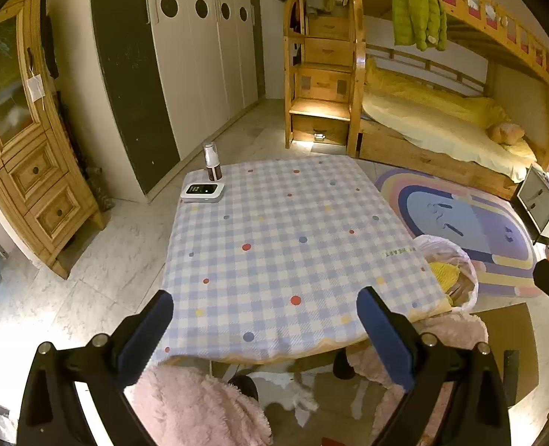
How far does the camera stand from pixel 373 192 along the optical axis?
49.6 centimetres

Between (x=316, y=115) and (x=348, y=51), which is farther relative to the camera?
(x=348, y=51)

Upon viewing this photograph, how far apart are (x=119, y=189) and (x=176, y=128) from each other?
1.689 ft

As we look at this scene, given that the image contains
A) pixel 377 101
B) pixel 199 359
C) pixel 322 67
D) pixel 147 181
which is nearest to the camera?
pixel 199 359

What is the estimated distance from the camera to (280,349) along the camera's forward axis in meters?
0.265

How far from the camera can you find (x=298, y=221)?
16.96 inches

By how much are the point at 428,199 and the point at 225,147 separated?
143.6 centimetres

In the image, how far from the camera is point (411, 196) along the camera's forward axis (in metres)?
1.155

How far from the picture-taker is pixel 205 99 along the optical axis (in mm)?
1463

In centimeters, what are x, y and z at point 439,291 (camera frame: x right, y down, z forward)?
(28.5, 11.5, 30.7)

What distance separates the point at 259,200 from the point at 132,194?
1052 mm

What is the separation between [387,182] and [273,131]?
1019 mm

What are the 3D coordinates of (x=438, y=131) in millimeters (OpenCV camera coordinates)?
(1069, -595, 1116)

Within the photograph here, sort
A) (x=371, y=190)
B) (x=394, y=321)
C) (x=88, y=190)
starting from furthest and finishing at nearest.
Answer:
(x=88, y=190)
(x=371, y=190)
(x=394, y=321)

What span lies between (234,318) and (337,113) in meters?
1.458

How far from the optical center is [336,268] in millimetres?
352

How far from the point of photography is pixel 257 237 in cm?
40.6

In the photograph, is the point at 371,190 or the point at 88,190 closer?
the point at 371,190

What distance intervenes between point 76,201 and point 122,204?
1.250ft

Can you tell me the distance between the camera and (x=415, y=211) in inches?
42.13

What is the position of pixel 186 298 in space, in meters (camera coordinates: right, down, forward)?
(-0.134, 0.116, 0.319)

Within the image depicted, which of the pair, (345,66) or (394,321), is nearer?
(394,321)

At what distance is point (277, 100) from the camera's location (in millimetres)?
2560
